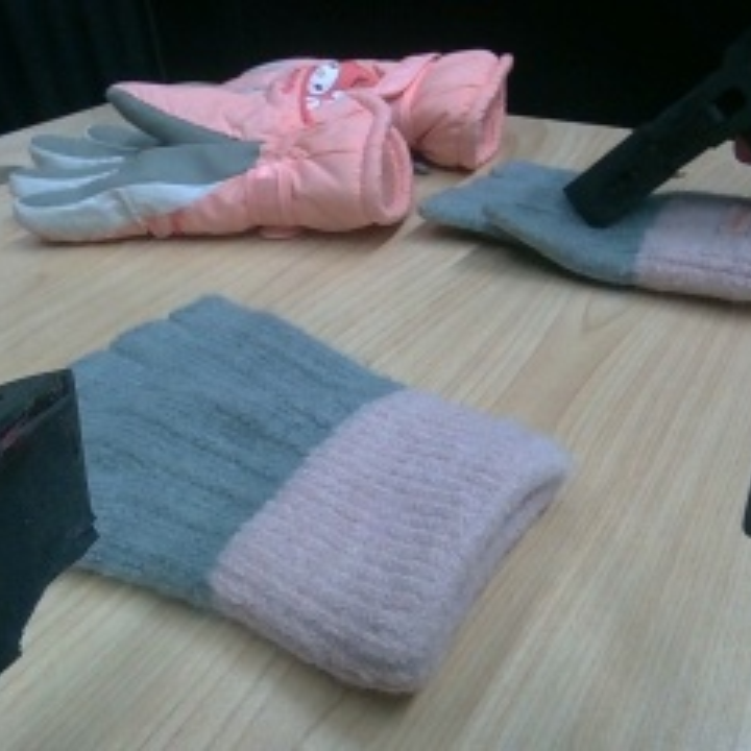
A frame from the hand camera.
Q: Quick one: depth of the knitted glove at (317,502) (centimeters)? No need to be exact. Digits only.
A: 16
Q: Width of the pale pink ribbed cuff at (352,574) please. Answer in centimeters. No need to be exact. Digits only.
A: 5
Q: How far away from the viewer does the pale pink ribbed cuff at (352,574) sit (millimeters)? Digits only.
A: 142
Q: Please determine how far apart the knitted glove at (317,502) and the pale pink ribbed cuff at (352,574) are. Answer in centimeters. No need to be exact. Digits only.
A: 2
